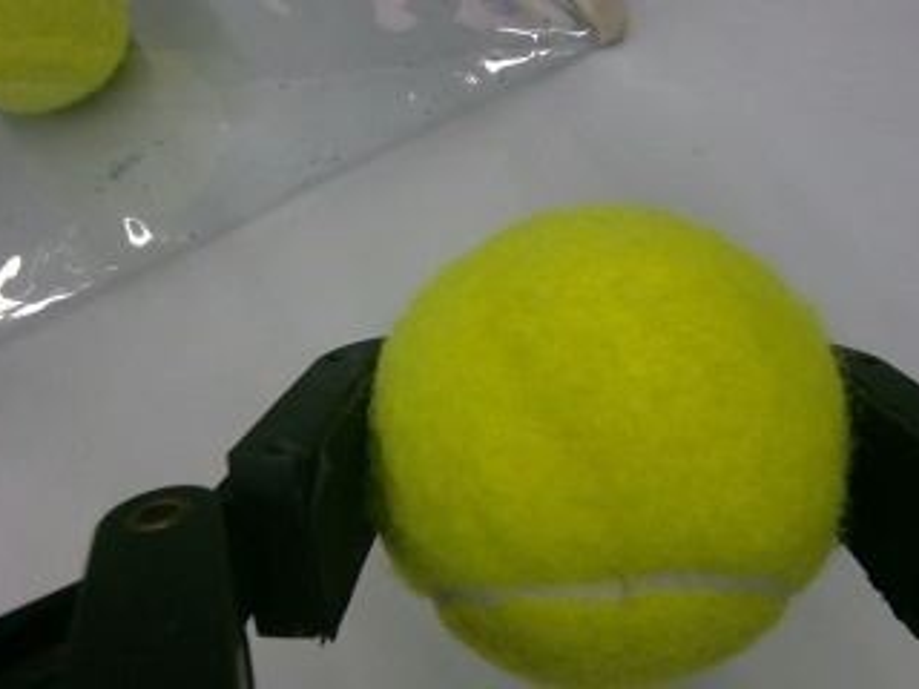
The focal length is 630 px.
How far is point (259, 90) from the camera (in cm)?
19.9
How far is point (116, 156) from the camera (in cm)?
19.1
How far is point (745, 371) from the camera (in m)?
0.071
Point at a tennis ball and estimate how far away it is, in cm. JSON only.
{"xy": [607, 409], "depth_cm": 6.8}
